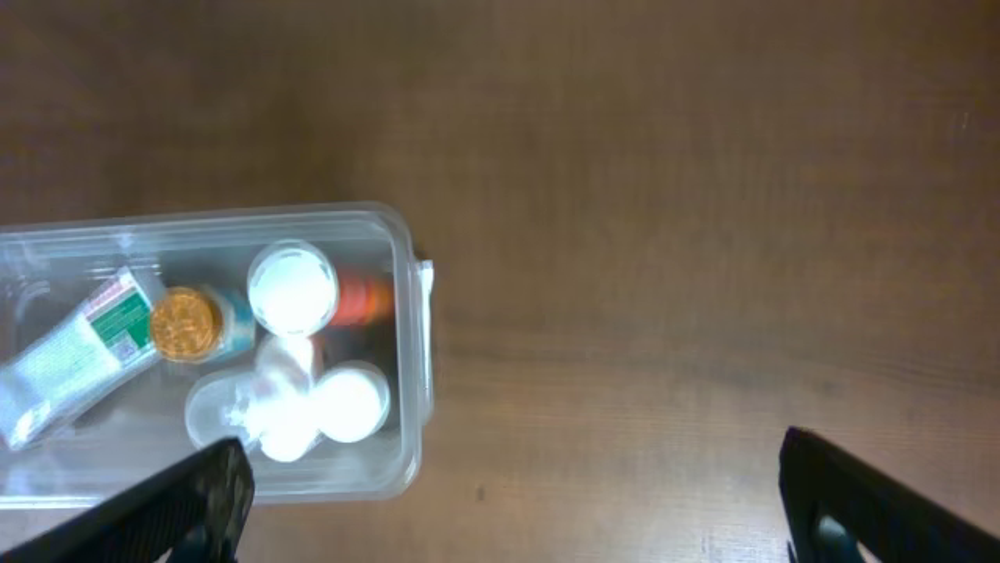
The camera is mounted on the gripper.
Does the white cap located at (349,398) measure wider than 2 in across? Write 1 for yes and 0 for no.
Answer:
0
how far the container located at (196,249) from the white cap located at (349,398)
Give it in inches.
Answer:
Approx. 8.1 in.
